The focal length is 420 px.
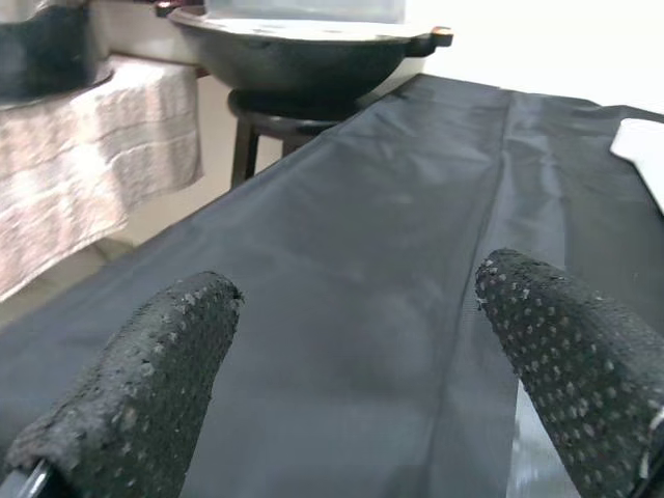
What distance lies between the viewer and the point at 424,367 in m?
0.192

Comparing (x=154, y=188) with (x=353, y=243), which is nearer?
(x=353, y=243)

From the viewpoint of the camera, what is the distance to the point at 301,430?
0.525ft

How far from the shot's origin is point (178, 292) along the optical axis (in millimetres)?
82

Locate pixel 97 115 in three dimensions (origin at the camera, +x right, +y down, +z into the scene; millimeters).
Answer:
(-283, -157, 498)

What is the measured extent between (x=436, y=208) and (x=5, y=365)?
27.2 centimetres

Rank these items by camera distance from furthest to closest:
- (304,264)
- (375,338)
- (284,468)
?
(304,264), (375,338), (284,468)

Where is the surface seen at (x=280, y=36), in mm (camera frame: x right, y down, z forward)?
(-63, -243, 483)

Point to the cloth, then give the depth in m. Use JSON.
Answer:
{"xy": [395, 206], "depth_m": 0.319}

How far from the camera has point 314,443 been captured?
0.514 ft

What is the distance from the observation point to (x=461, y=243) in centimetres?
28.4

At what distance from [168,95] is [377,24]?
0.305 metres

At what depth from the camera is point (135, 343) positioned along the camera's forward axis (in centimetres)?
6.6

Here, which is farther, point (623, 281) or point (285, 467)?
point (623, 281)

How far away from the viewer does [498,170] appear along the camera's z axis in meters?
0.395

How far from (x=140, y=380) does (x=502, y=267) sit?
0.076 meters

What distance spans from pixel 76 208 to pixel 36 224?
50 mm

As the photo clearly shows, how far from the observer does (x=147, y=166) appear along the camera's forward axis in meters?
0.595
